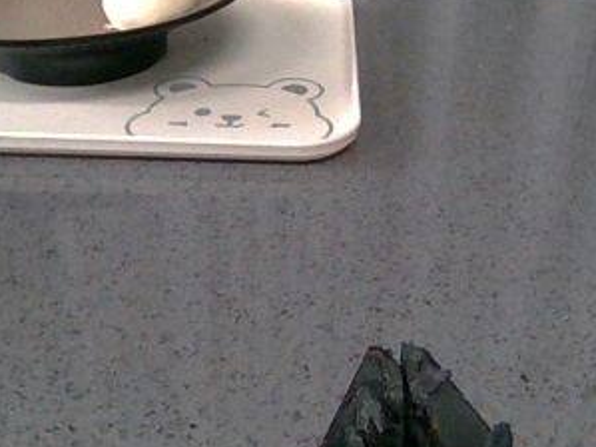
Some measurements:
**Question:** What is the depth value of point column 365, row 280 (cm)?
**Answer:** 32.3 centimeters.

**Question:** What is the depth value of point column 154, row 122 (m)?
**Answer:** 0.436 meters, roughly.

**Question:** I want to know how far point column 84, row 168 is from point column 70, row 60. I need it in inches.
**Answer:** My estimate is 3.8 inches.

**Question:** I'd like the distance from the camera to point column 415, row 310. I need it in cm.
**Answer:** The depth is 30.8 centimeters.

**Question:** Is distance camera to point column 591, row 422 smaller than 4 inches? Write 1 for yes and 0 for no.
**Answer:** 0

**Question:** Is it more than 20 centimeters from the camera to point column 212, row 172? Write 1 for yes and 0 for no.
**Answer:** 1

